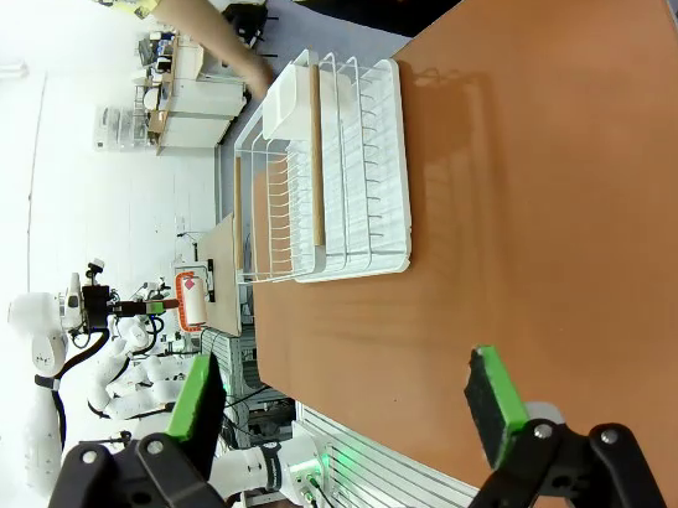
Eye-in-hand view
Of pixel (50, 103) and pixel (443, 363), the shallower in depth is pixel (443, 363).
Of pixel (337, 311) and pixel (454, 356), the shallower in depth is pixel (454, 356).
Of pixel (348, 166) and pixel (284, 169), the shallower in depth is pixel (348, 166).
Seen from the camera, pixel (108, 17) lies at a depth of 3.316 m.
